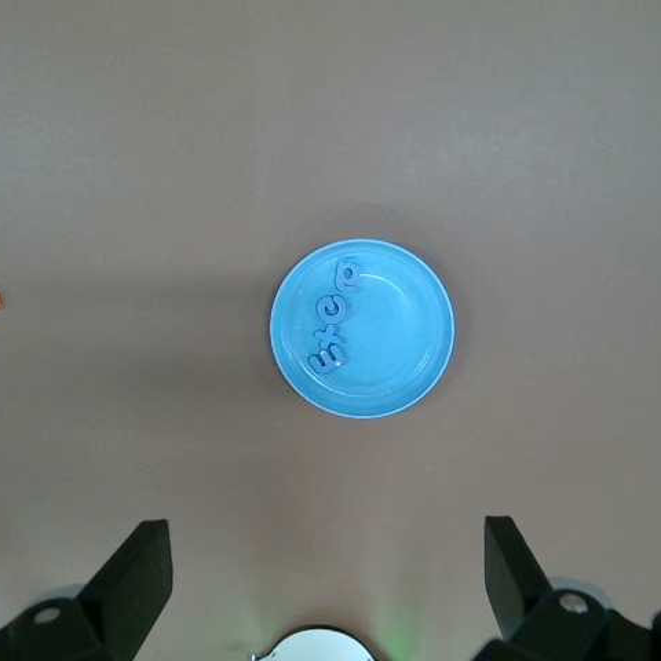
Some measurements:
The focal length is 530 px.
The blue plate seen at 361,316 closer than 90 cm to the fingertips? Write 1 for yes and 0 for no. 1
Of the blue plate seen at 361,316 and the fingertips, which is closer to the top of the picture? the blue plate seen at 361,316
